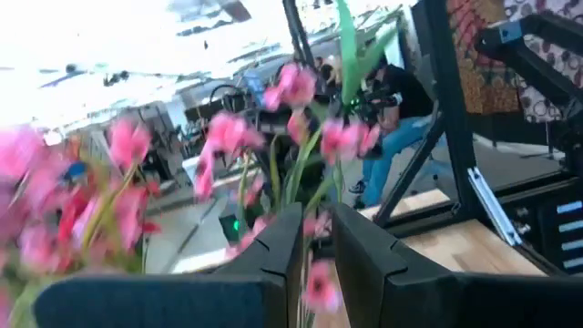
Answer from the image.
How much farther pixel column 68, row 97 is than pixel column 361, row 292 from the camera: 15 feet.
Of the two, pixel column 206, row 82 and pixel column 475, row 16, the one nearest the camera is pixel column 475, row 16.
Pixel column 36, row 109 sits 14 feet from the camera.
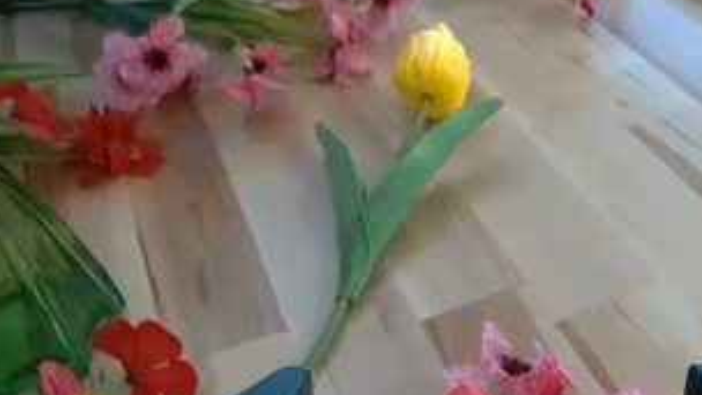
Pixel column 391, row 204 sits 1 foot from the camera.
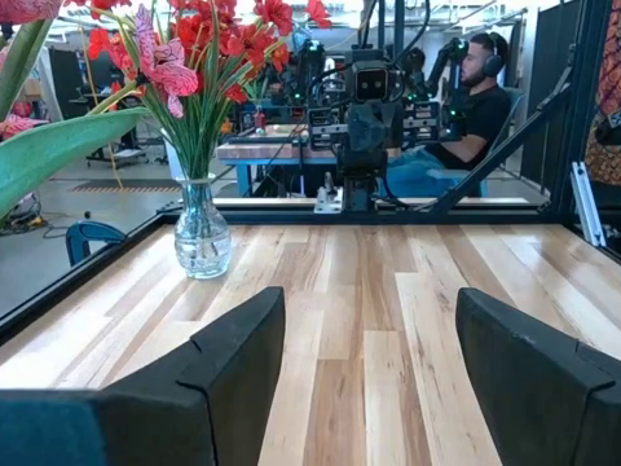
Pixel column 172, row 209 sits 3 feet from the camera.
